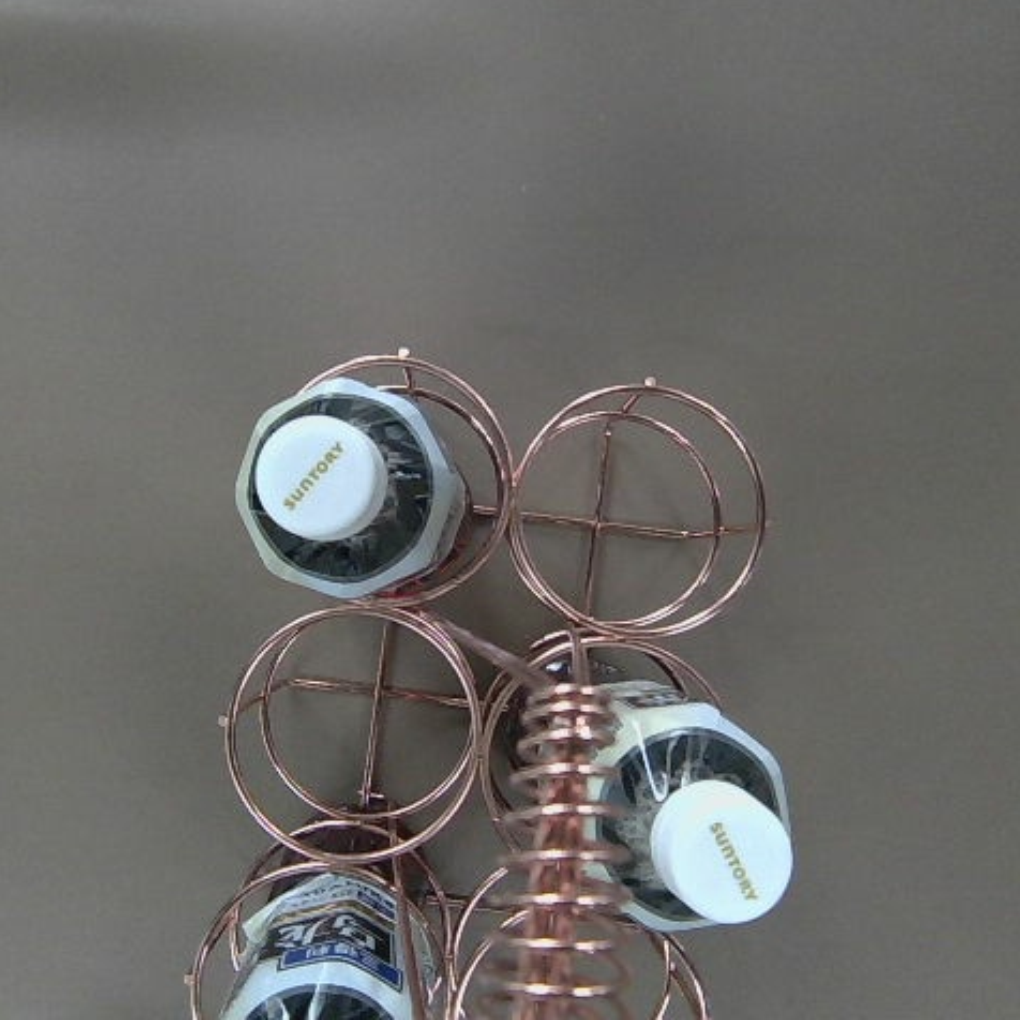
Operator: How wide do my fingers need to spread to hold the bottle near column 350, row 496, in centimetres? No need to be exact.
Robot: 6 centimetres.
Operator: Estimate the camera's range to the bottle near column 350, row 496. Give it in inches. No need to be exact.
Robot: 9 inches.
